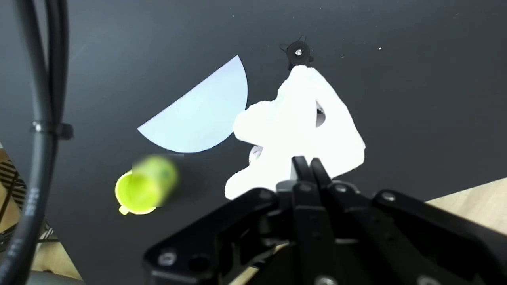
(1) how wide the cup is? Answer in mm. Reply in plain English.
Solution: 82 millimeters, roughly.
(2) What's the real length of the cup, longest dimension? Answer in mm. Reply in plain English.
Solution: My estimate is 132 millimeters.
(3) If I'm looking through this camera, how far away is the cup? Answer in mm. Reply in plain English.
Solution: 583 millimeters, roughly.
